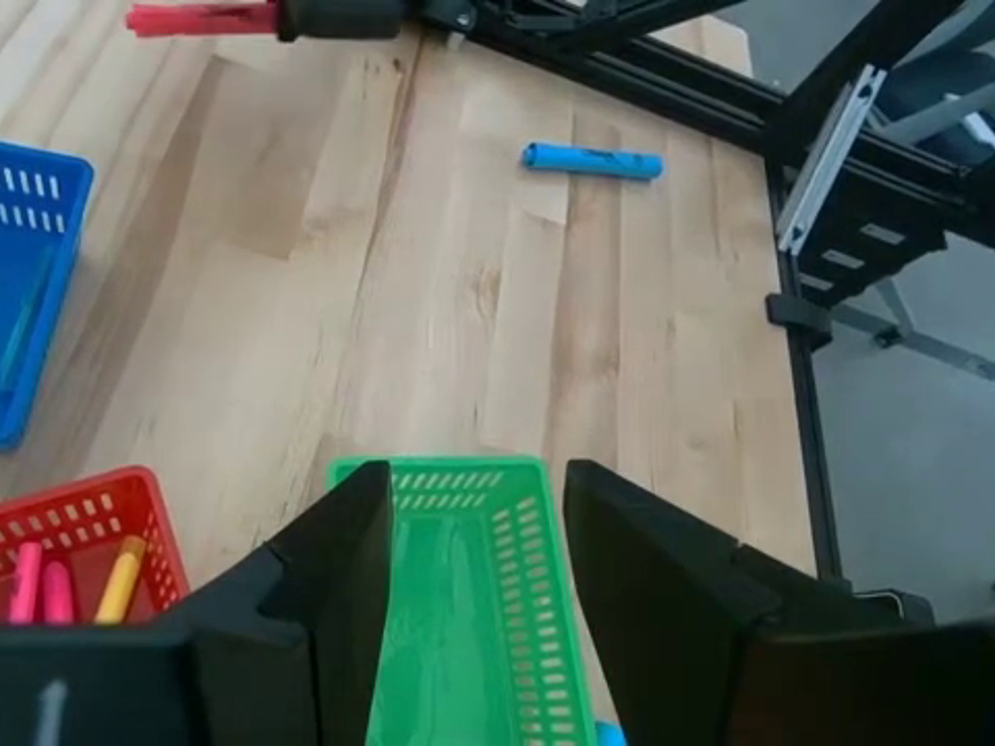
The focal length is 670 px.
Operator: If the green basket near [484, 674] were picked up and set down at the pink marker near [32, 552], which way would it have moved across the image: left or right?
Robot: Left.
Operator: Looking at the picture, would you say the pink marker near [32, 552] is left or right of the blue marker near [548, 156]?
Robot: Left.
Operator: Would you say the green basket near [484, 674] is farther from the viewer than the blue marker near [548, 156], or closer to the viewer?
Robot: Closer.
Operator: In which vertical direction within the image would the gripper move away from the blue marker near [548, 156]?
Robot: Down.
